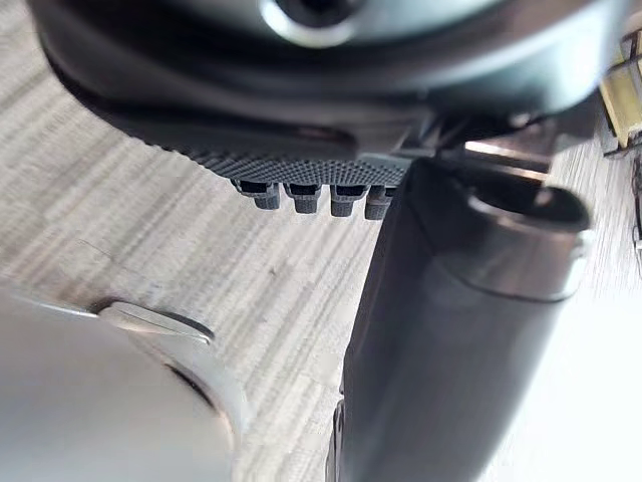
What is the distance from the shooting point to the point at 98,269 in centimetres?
49.4

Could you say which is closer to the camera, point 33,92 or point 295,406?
point 33,92

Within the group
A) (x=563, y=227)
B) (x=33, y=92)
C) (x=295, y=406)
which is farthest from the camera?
(x=295, y=406)

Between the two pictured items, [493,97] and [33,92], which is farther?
[33,92]

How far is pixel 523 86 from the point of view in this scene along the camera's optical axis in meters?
0.043

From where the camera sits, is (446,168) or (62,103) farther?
(62,103)

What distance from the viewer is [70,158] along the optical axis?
0.478 m

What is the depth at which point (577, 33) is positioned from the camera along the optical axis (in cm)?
3.7

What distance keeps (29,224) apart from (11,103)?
188 millimetres

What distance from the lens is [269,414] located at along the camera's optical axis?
0.636m

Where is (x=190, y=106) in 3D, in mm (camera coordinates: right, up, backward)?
(-24, 25, -49)

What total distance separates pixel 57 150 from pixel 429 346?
25.48 inches

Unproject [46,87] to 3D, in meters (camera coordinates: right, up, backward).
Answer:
(-0.459, 0.269, -0.464)

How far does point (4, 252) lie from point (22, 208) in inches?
2.78

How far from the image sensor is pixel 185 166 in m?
0.564

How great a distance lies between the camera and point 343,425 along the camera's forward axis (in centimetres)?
7.9

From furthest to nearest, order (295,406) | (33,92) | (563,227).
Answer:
(295,406)
(33,92)
(563,227)

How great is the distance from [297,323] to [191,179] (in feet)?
1.216

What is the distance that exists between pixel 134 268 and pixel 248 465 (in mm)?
450

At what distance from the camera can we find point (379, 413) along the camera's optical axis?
62 mm

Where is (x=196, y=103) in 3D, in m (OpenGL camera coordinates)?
(-0.022, 0.025, -0.048)

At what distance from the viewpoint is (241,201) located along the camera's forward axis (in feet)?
2.025

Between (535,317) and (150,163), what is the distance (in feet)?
2.075
